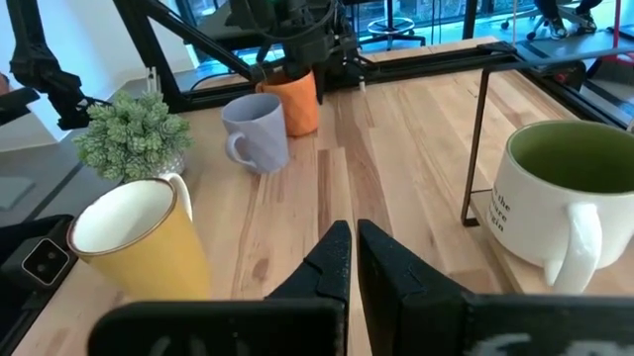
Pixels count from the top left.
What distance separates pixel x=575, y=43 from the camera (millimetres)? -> Approximately 2635 millimetres.
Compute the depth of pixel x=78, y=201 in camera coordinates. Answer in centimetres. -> Approximately 187.8 centimetres.
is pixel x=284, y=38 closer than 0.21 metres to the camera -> No.
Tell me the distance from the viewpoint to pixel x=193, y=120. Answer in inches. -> Approximately 26.7 inches.
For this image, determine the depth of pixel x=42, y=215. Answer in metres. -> Approximately 1.828 metres.
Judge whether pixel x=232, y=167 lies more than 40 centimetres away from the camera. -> Yes.
